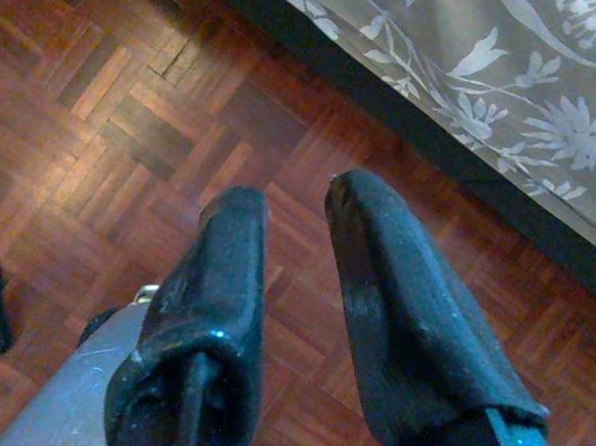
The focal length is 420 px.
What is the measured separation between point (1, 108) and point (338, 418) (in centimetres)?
74.6

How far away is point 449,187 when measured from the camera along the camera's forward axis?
71.7 centimetres

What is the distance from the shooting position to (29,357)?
647 millimetres

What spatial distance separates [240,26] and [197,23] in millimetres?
66

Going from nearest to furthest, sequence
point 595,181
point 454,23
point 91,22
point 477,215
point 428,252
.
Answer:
1. point 428,252
2. point 454,23
3. point 595,181
4. point 91,22
5. point 477,215

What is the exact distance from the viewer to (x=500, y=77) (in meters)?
0.391

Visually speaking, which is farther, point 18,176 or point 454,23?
point 18,176

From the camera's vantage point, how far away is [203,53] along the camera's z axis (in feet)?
2.098

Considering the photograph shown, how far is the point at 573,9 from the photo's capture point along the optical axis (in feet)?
0.986

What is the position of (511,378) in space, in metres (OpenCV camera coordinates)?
(0.032, 0.024, 0.063)

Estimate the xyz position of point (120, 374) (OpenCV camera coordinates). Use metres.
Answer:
(-0.028, 0.024, 0.065)

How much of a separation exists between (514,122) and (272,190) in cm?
36.9

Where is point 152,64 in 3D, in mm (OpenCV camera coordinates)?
(-224, -244, 632)

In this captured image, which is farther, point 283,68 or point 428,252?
point 283,68

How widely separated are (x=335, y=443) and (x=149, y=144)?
24.22 inches

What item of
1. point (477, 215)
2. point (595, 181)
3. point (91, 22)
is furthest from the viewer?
point (477, 215)

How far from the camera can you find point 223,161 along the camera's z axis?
665 mm

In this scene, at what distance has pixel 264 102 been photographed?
66.1cm

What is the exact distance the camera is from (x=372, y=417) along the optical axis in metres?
0.070

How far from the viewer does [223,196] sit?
8.2cm

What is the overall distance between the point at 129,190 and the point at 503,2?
547mm

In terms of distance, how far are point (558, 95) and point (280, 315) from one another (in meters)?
0.509

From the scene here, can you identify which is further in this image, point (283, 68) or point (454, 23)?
point (283, 68)
